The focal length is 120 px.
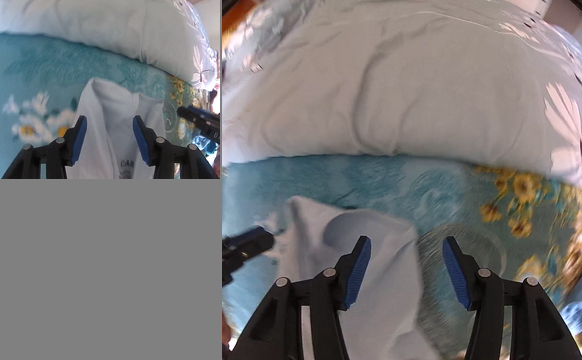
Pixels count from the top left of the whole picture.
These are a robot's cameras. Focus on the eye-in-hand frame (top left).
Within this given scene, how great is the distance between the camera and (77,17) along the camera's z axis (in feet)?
0.493

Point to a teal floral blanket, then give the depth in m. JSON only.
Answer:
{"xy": [38, 72], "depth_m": 0.164}

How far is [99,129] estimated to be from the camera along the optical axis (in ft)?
0.535

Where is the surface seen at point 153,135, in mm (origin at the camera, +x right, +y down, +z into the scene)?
(35, 37, 84)

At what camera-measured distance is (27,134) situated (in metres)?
0.142

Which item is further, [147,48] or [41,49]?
[147,48]

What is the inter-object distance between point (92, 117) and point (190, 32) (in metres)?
0.513

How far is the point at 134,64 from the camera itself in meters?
0.259

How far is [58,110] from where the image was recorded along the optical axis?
0.177m

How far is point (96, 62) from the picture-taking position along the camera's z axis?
217mm

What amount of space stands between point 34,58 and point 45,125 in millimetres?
111

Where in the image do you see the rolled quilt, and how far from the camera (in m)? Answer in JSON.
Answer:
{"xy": [72, 6], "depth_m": 0.145}

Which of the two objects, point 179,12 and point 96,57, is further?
point 179,12

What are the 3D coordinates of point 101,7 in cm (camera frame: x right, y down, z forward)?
(-1.5, -14.6, 17.0)

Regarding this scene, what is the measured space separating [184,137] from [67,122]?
44.6 cm

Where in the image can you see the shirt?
(117, 129)

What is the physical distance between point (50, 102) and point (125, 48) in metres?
0.160

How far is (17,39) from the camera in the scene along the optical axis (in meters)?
0.143

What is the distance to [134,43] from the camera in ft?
0.677

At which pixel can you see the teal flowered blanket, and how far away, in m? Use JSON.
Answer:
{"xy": [15, 76], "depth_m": 0.143}

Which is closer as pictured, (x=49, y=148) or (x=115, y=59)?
(x=49, y=148)
